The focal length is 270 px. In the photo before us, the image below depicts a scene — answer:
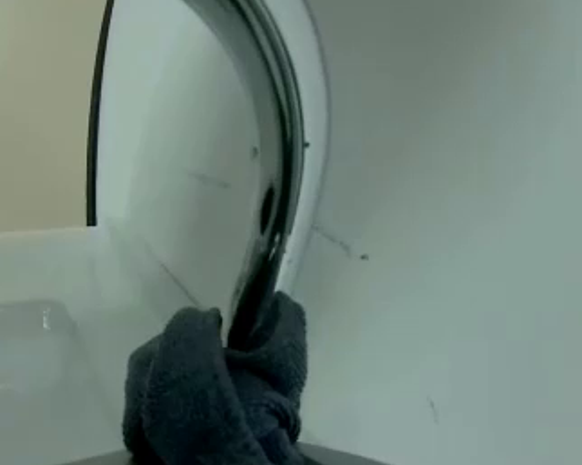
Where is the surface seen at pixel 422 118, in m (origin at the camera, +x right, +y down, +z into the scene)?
(0.058, -0.052, 0.121)

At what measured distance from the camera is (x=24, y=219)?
54.0 centimetres

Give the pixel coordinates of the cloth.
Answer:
(210, 391)

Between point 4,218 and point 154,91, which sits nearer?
point 154,91

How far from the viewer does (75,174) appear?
0.625 m

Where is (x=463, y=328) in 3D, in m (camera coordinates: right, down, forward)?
(0.073, 0.035, 0.102)

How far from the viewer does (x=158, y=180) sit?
332mm

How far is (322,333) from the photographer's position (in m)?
0.155

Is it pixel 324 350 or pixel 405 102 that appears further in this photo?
pixel 324 350

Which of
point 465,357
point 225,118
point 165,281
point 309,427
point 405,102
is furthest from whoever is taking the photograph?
point 165,281

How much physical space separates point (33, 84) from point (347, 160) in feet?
2.803

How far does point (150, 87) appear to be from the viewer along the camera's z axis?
0.358 m

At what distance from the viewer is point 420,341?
11.4cm

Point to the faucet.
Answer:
(286,120)

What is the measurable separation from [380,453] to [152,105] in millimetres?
452

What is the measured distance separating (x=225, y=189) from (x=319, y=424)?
0.641 feet

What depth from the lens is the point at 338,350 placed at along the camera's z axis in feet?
0.477

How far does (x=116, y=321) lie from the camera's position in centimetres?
25.3

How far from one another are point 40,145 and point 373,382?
873 mm
